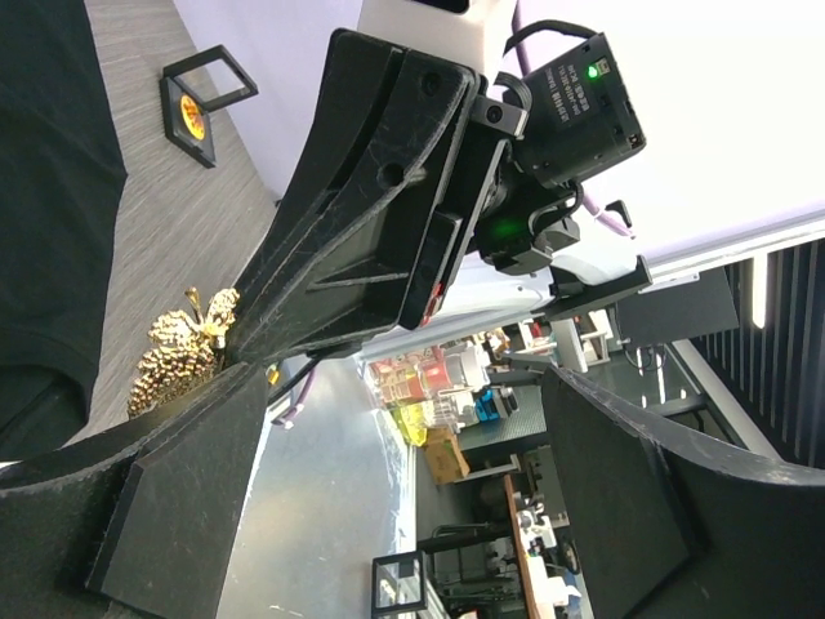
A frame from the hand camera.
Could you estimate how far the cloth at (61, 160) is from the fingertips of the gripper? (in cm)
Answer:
32.1
